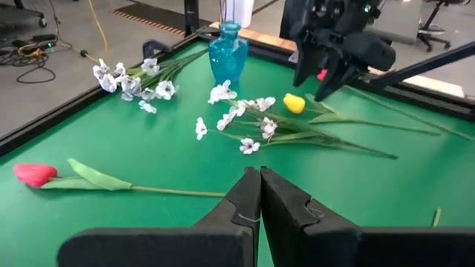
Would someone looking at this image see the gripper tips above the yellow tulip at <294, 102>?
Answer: No.
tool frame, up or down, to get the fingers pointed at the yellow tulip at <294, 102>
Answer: To aim directly at the yellow tulip at <294, 102>, the end effector must shift, in its own frame, down.
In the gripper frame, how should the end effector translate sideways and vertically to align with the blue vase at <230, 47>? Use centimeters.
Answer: To center the blue vase at <230, 47> on the tool axis, the gripper moves 3.0 cm left and 5.8 cm up.
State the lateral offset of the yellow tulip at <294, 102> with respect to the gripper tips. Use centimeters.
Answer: Roughly 9.7 cm right for the yellow tulip at <294, 102>.
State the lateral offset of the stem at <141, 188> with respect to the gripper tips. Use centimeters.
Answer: Roughly 14.9 cm left for the stem at <141, 188>.
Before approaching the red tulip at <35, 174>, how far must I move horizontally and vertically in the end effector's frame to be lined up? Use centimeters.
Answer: The sideways and vertical offset from the gripper's axis to the red tulip at <35, 174> is 28.0 cm left and 10.0 cm down.
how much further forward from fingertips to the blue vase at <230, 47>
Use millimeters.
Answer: 422 mm along the approach axis.
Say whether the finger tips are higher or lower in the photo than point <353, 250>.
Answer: In the photo, the finger tips appear higher than point <353, 250>.
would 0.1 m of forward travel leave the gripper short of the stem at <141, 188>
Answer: Yes
